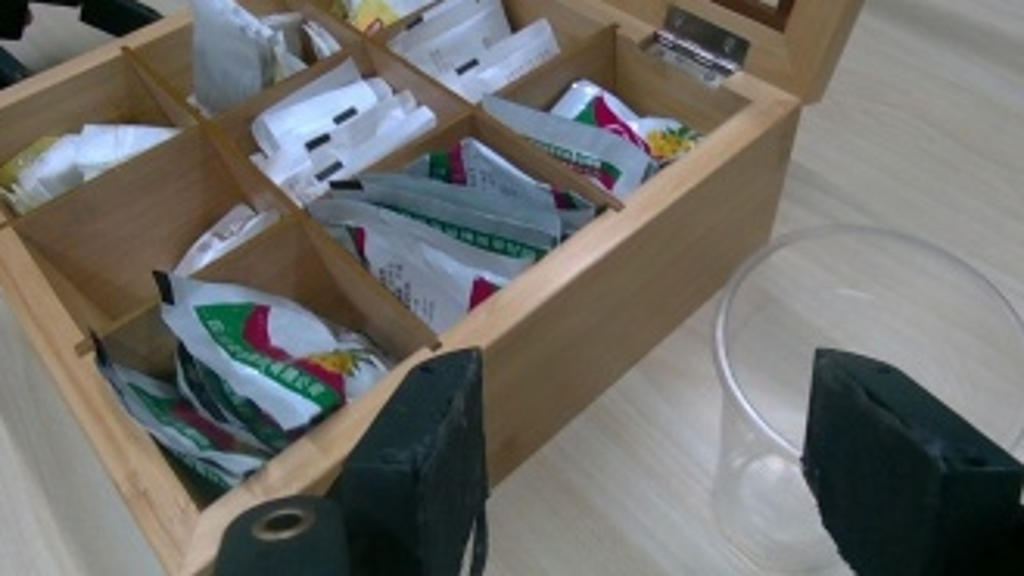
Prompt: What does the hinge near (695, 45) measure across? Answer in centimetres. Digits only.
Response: 1.9

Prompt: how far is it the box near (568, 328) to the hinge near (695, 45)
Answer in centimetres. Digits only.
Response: 12.4

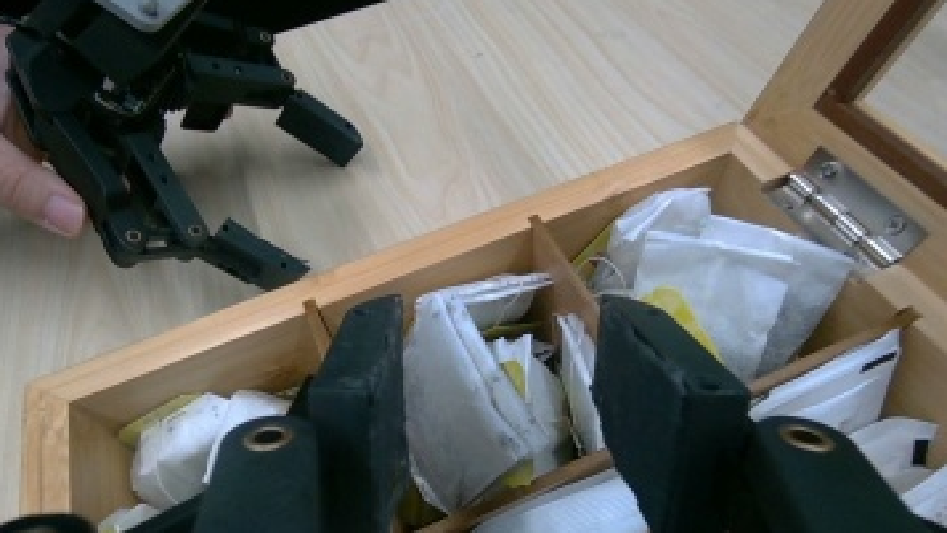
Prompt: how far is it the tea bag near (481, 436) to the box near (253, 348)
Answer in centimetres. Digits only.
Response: 7.6

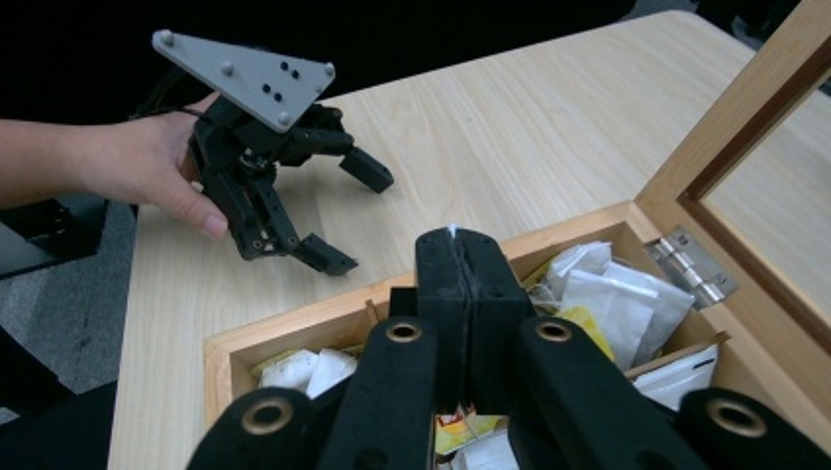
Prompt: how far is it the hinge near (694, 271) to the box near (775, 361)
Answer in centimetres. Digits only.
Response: 4.6

